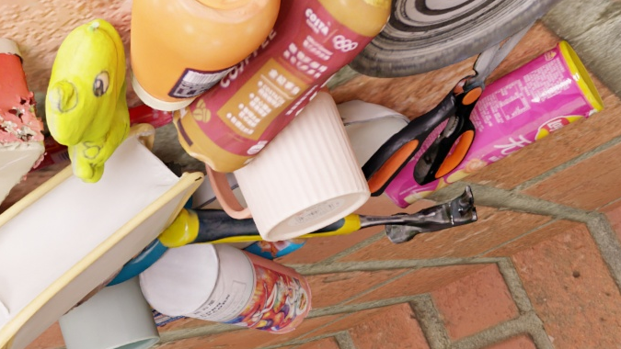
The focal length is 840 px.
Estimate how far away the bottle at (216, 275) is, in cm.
89.7
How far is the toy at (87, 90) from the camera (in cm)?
44.2
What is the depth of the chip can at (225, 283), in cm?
75.9
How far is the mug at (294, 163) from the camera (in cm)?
57.8
